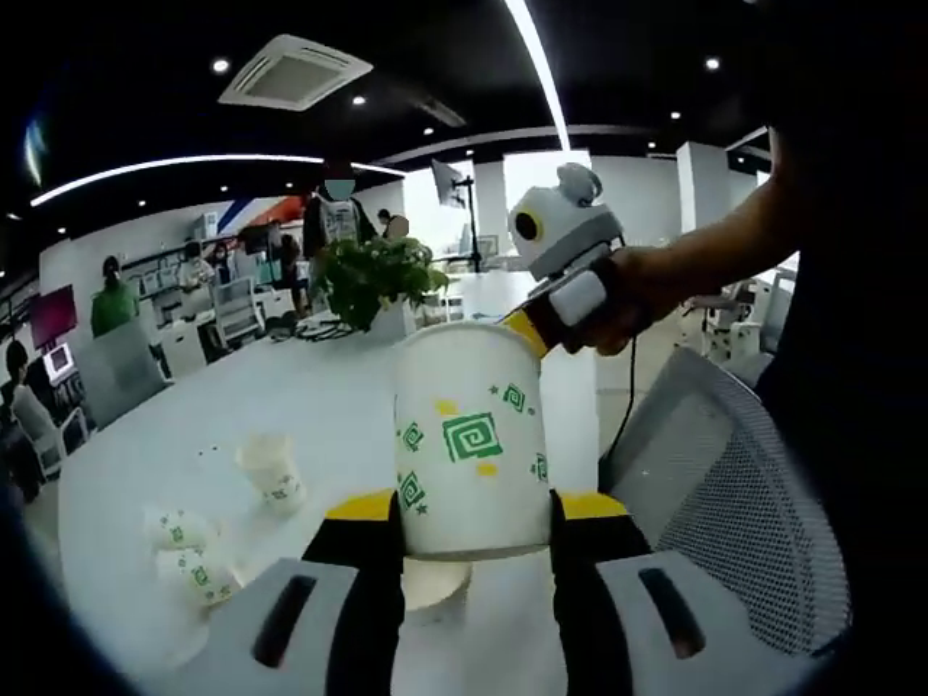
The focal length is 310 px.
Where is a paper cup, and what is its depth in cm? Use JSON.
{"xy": [471, 464], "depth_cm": 8.6}
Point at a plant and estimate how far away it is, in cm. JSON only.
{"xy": [366, 276], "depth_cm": 72.0}
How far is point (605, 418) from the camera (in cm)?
172.0
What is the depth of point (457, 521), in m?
0.076
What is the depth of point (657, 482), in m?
0.257
